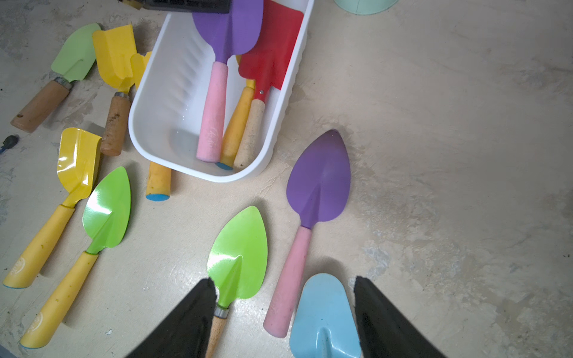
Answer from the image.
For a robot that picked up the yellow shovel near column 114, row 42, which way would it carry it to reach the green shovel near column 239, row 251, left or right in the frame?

right

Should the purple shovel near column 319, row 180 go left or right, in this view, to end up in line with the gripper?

left

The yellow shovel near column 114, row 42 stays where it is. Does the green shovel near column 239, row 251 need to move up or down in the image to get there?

up

